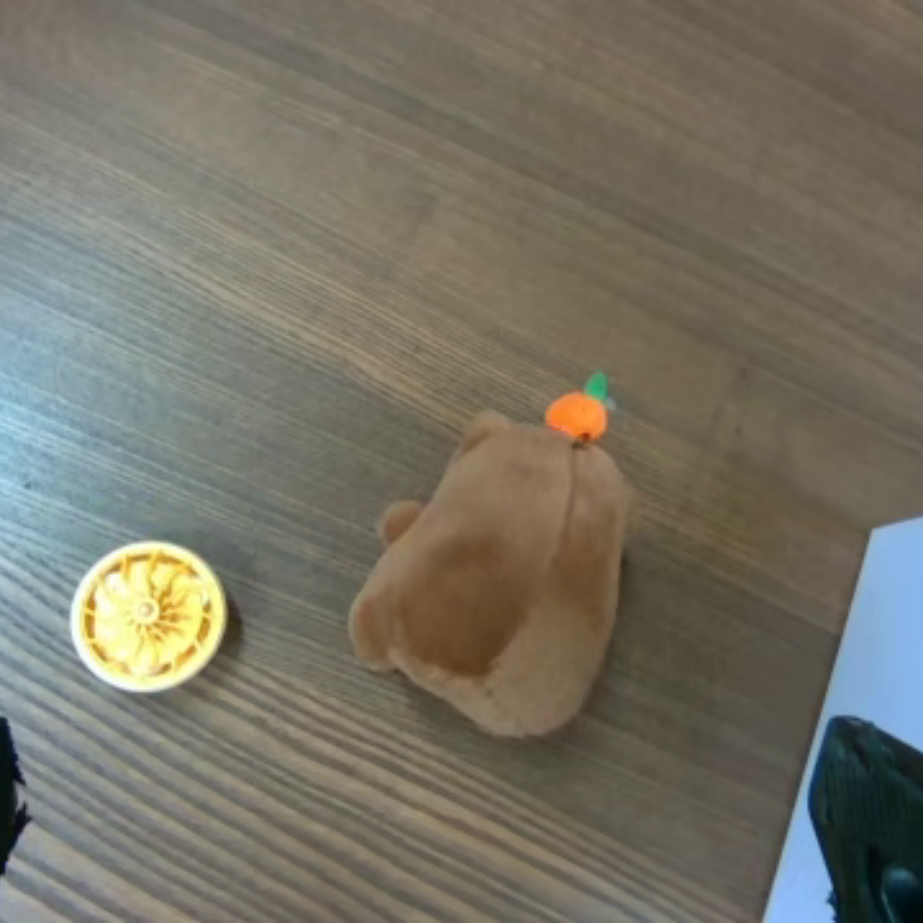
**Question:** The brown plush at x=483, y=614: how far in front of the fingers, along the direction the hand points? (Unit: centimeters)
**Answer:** Around 13.6 cm to go.

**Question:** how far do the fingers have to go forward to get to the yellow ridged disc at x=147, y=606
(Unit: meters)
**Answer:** Something like 0.162 m.

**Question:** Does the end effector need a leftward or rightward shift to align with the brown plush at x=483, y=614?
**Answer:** right

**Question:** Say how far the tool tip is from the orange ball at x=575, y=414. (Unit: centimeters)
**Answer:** Looks like 23.3 cm.

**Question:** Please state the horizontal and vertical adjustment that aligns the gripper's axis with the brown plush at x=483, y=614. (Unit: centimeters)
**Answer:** The gripper should go 2.0 cm right and 8.0 cm down.

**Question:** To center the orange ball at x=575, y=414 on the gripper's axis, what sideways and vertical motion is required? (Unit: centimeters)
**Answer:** To center the orange ball at x=575, y=414 on the tool axis, the gripper moves 5.9 cm right and 5.0 cm down.

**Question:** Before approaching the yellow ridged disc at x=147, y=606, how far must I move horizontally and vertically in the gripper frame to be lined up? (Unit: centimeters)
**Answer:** You'd move 9.2 cm left and 9.6 cm down.

